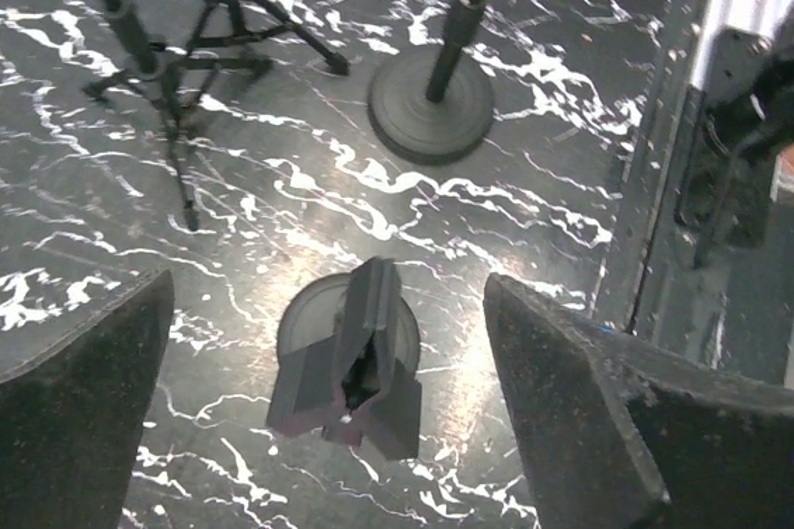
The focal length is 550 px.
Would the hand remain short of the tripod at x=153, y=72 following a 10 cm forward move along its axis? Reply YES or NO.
YES
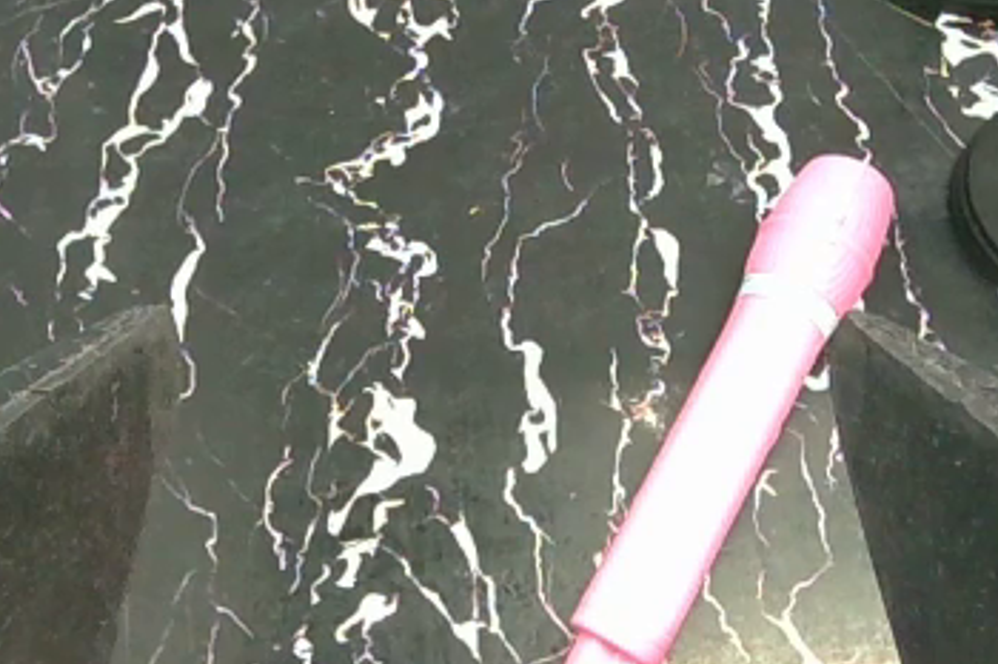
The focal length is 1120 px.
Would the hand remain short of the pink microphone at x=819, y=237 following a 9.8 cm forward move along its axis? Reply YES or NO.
YES
